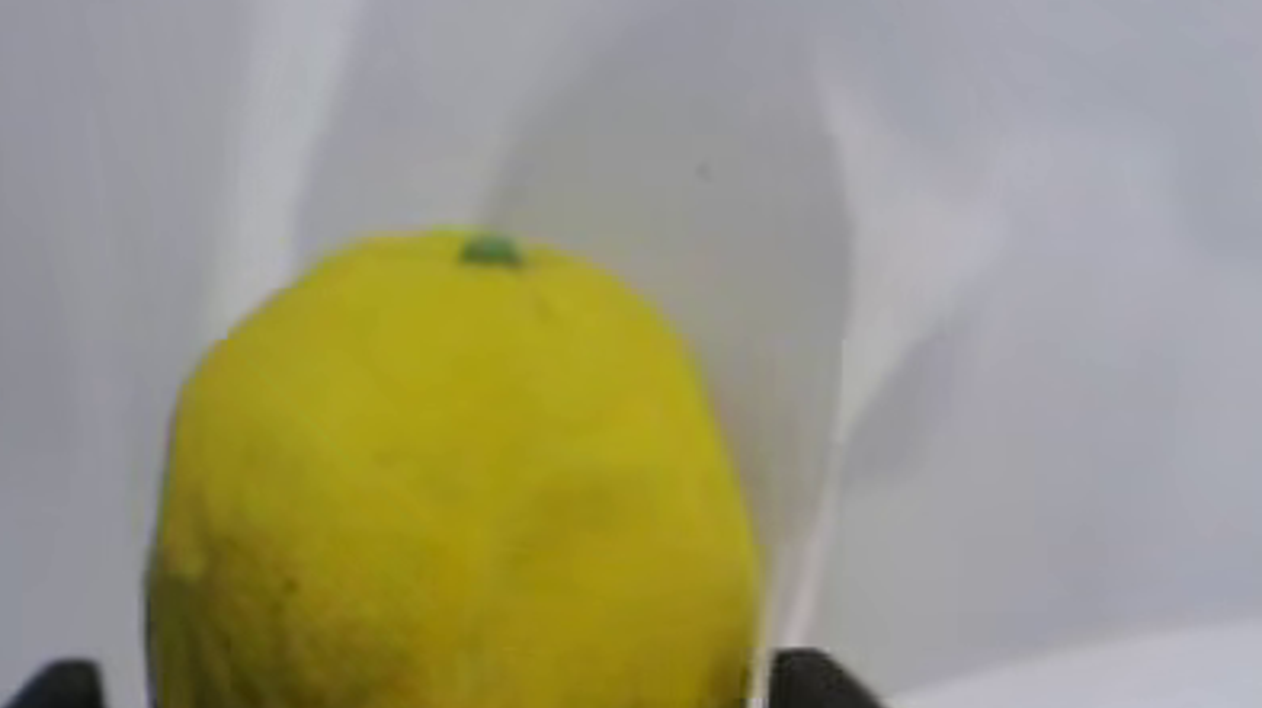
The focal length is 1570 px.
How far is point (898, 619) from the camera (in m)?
0.131
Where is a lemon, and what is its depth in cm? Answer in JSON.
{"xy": [456, 565], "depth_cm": 10.5}
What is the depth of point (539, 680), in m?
0.106
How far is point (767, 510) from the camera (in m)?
0.133
